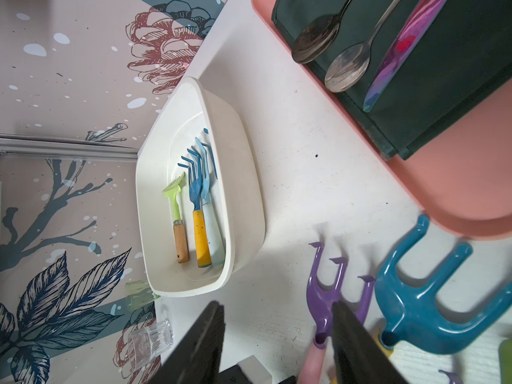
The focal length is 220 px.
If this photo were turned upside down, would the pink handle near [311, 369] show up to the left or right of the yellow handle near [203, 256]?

left

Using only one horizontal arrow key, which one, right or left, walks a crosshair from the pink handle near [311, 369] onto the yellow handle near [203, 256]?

left

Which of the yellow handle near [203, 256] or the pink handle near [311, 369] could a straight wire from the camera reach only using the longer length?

the yellow handle

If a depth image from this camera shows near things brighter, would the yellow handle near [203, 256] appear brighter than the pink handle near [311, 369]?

no

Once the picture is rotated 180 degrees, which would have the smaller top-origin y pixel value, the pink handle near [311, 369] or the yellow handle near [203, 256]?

the pink handle

